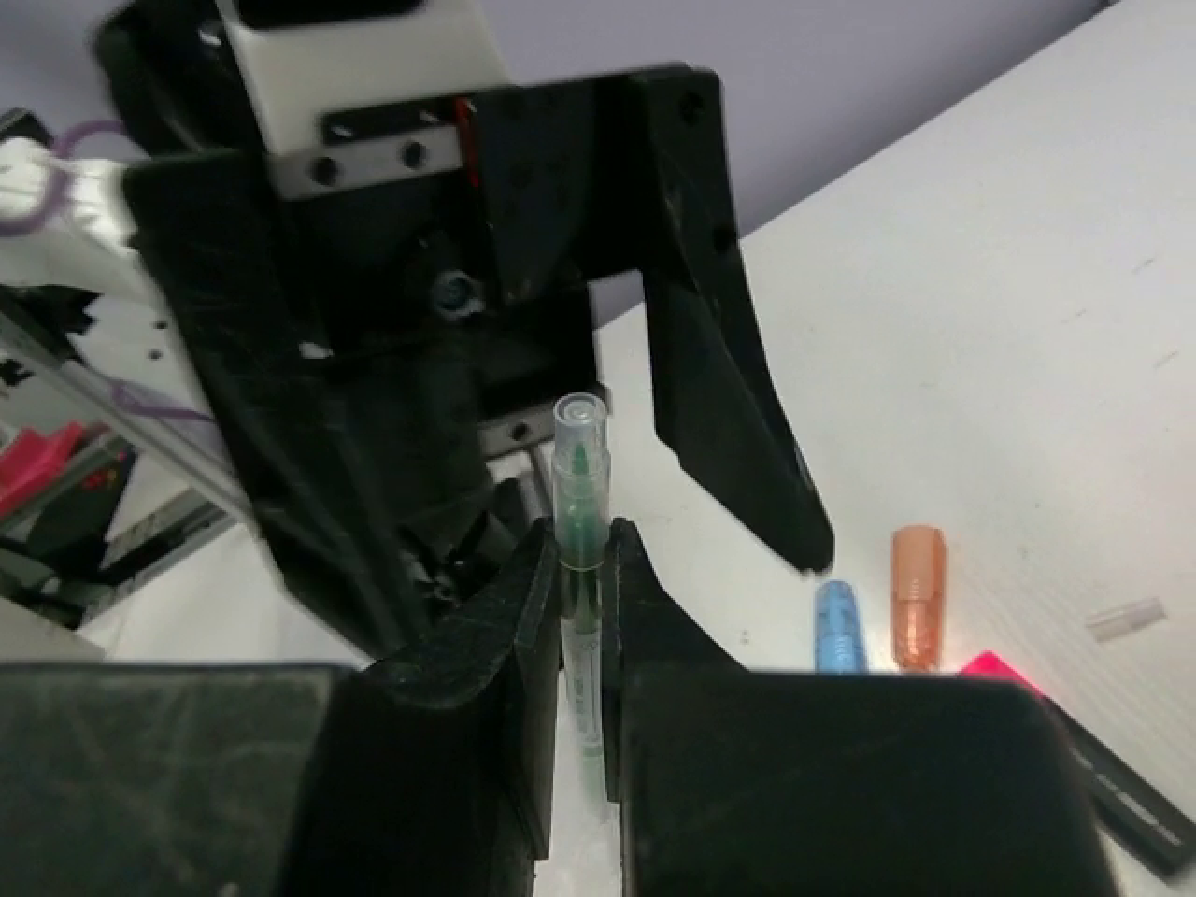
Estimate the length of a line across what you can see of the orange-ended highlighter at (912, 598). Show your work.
Actual size ≈ 2.7 cm
Edge pixels: (892, 598), (944, 598)
Apparent size = 944 − 892 = 52 px
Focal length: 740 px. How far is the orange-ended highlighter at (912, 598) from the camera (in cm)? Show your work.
Distance from the camera = focal length × actual size / apparent size = 740 × 2.7 / 52 = 38.4 cm
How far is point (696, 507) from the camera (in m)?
0.525
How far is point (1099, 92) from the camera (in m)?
0.608
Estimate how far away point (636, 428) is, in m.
0.613
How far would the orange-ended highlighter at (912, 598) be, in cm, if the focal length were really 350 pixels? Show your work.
Distance from the camera = focal length × actual size / apparent size = 350 × 2.7 / 52 = 18.2 cm
